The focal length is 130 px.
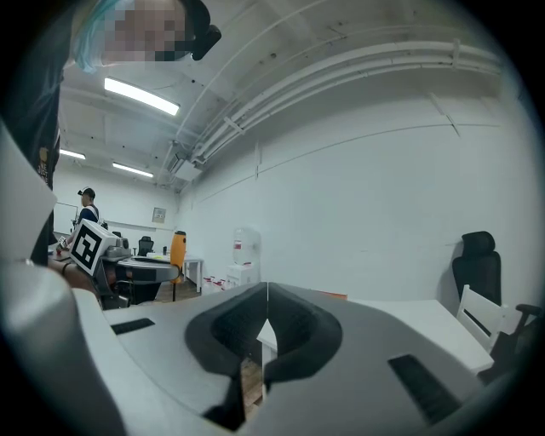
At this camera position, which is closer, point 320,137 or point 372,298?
point 372,298

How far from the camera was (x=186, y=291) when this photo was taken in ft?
6.880

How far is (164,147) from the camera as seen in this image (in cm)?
247.7

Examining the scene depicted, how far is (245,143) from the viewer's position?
86.05 inches

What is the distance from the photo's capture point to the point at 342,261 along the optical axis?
984 millimetres

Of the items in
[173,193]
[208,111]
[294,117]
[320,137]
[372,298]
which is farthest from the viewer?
[173,193]

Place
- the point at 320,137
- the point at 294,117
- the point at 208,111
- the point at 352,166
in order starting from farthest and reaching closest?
the point at 208,111
the point at 294,117
the point at 320,137
the point at 352,166

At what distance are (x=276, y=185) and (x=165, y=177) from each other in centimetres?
406.9

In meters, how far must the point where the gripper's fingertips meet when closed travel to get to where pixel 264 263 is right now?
1.452

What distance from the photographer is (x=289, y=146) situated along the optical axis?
1.549m

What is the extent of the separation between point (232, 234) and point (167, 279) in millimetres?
1814

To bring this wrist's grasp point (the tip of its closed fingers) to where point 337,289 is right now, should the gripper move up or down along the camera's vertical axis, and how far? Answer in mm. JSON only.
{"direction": "down", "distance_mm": 572}

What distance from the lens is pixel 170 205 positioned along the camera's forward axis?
405.2cm

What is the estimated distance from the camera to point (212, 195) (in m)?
2.556

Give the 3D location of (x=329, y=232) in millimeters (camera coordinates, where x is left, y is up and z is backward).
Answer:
(-523, -136, -1097)

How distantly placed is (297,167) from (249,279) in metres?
1.403

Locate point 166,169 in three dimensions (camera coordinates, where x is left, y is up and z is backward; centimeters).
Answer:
(307.3, 143.7, -302.6)

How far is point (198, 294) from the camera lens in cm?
209.2

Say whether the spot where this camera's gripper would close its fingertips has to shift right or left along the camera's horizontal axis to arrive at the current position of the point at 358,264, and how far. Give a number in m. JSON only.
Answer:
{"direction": "right", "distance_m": 0.726}

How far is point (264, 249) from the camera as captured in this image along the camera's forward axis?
1506 mm

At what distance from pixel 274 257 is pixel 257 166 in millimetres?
1310

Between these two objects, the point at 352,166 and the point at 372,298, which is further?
the point at 352,166

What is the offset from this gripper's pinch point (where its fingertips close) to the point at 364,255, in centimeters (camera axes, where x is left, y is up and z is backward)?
(-76.7, -24.9, -78.0)

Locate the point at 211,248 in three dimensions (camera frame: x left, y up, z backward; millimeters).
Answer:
(1114, -569, -2248)

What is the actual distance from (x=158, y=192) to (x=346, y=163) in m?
5.467

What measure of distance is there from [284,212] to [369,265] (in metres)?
0.959

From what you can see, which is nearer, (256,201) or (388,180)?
(388,180)
